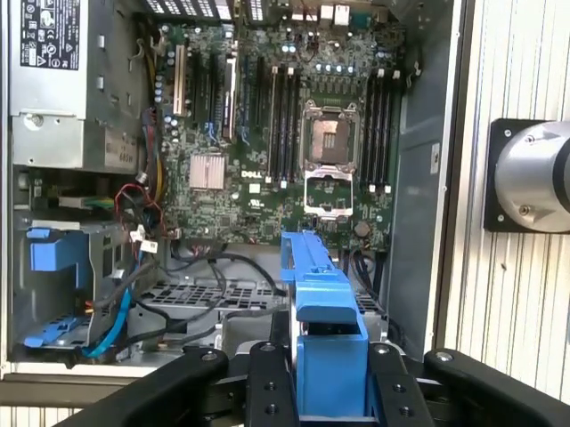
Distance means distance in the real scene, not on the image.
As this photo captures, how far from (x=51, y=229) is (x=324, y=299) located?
324 mm

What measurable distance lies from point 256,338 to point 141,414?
32.7 cm

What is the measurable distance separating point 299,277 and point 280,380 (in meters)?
0.043

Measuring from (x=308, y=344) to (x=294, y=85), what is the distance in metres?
0.417

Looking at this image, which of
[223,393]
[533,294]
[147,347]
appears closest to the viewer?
[223,393]

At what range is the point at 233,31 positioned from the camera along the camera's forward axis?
460 millimetres

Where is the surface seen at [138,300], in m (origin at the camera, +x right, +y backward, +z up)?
(-0.171, -0.410, -0.096)

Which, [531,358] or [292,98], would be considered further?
[531,358]

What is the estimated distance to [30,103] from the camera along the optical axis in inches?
12.39

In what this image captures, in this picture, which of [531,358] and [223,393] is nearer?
[223,393]

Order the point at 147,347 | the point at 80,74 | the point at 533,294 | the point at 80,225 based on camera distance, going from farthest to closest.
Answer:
the point at 533,294 > the point at 147,347 > the point at 80,225 > the point at 80,74

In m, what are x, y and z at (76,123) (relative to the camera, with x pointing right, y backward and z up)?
(-0.190, -0.318, 0.087)

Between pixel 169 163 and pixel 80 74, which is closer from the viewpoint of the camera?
pixel 80 74

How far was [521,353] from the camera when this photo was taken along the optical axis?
53.3cm

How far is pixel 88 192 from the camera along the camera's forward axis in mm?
423

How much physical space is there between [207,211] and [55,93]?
21.9 centimetres

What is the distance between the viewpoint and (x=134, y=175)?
1.539ft

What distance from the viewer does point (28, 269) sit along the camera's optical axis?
1.142ft

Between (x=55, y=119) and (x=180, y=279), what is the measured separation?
257mm

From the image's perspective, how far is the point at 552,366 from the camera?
0.537 meters

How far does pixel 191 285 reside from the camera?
1.616ft

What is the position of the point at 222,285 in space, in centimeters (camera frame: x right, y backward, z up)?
(-8.6, -48.7, -9.2)

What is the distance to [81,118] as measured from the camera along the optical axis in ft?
1.041
